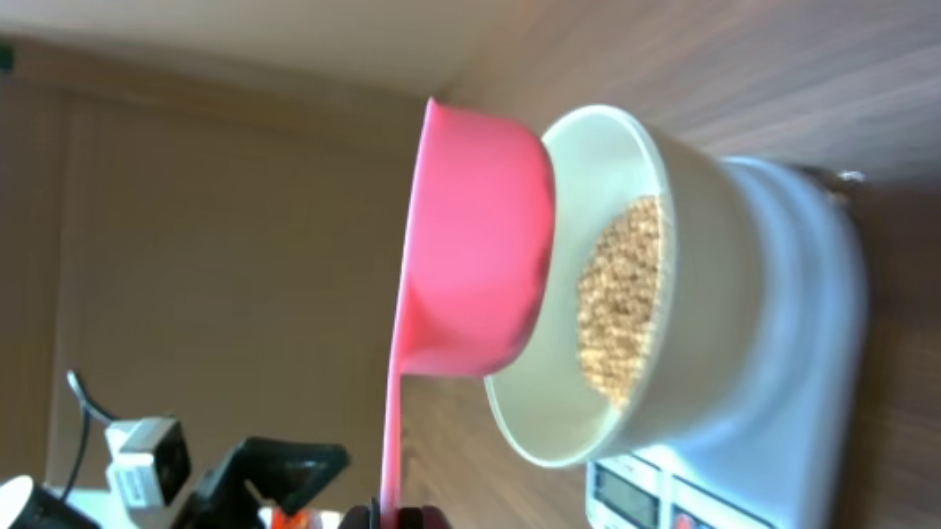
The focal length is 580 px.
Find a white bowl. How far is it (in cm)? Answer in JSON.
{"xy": [620, 161], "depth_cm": 29.2}
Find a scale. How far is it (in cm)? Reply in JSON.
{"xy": [711, 503], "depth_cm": 26.9}
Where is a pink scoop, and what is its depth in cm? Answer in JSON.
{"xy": [481, 217], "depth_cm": 12.0}
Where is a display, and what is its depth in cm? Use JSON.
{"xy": [615, 492], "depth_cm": 34.8}
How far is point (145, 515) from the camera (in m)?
0.340
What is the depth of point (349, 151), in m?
1.025
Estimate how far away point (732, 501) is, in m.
0.255
